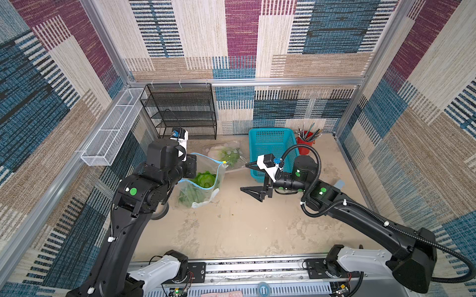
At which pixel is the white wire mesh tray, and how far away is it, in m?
(120, 120), 0.829 m
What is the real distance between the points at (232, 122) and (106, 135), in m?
0.67
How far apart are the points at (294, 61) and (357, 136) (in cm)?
55.6
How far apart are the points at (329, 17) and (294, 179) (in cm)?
68.6
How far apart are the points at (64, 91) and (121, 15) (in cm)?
37.8
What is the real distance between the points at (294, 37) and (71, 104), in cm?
88.8
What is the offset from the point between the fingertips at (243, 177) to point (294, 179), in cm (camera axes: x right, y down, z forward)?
14.9, -0.1, -7.2
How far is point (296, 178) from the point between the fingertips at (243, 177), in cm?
17.5
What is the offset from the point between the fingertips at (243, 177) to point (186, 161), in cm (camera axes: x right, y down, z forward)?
-16.5, -5.5, -8.5
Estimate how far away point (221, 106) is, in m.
1.10
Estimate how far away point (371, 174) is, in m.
0.96
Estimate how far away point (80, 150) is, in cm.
65.1
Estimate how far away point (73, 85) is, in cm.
64.3
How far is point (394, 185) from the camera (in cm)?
81.4
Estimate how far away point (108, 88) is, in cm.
82.3
